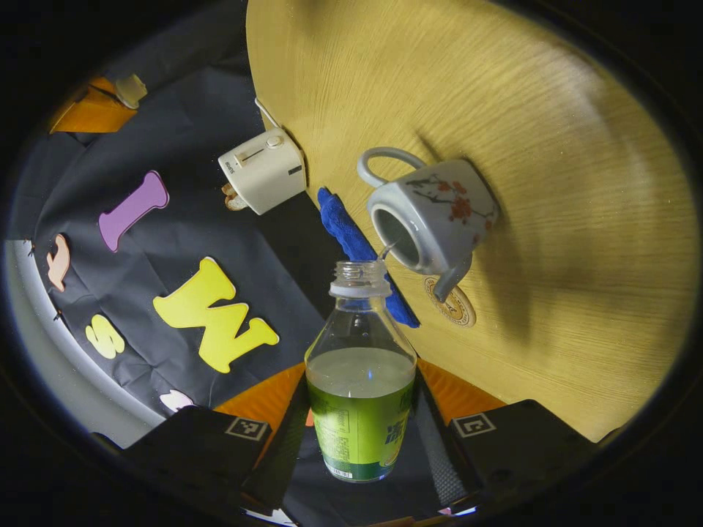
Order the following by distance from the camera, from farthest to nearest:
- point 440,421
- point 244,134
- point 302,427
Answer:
point 244,134
point 302,427
point 440,421

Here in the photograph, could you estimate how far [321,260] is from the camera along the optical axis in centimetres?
59.8

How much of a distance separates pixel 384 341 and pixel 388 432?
6.1cm

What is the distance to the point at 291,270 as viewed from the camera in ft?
1.903

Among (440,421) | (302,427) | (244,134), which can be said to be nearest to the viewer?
(440,421)

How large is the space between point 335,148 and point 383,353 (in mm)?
253

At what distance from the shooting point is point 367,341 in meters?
0.097

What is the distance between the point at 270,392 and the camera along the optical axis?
0.090 metres

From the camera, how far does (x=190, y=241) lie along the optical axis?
1.666 feet

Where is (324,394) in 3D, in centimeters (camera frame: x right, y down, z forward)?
(-1.3, 6.8, 9.0)

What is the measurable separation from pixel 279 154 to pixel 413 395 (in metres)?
0.425

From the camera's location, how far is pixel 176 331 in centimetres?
51.4

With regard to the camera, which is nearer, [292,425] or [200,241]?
[292,425]

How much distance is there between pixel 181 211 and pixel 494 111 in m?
0.682

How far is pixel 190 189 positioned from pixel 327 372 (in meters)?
0.655

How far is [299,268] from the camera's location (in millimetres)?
585

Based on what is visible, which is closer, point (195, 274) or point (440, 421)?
point (440, 421)

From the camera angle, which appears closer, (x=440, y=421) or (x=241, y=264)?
(x=440, y=421)

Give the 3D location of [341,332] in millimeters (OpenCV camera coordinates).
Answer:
(-5, 36, 101)

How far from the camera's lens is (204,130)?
43.2cm

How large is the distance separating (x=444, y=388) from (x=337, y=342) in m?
0.058

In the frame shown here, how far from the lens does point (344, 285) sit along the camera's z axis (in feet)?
0.326

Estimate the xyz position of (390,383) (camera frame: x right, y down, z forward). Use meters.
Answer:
(0.017, 0.060, 0.089)
